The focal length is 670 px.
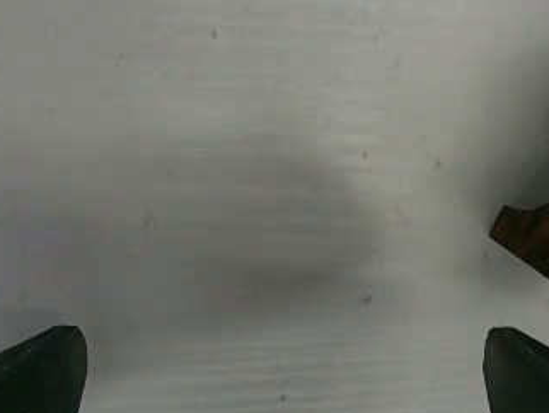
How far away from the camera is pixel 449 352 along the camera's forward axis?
190 millimetres

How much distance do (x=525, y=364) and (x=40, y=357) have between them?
0.09 metres

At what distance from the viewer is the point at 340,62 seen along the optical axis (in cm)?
15.2

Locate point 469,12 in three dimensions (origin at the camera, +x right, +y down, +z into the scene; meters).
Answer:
(0.046, -0.045, 0.156)

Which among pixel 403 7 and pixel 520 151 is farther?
pixel 520 151

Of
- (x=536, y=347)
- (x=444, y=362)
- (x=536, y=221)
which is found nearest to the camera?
(x=536, y=347)

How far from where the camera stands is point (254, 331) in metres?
0.17

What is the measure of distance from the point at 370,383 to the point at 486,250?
0.05 meters

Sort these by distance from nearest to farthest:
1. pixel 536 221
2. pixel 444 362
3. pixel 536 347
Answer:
pixel 536 347 → pixel 536 221 → pixel 444 362

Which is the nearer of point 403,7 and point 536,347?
point 536,347

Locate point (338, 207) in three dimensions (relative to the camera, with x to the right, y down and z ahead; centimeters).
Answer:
(1.6, 0.0, 16.4)

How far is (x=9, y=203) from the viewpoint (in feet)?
0.47

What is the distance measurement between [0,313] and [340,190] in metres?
0.08

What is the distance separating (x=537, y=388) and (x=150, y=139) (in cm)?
9.3

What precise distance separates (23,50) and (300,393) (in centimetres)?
10.9

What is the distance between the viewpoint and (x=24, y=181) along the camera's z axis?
14.3cm

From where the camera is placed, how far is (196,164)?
151mm

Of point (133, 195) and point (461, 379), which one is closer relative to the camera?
point (133, 195)

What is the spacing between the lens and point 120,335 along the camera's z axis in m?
0.16

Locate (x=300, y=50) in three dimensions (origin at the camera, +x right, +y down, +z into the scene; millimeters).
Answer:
(6, -34, 149)

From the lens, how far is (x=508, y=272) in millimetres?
185

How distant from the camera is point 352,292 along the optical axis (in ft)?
0.57

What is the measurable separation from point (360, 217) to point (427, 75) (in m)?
0.04
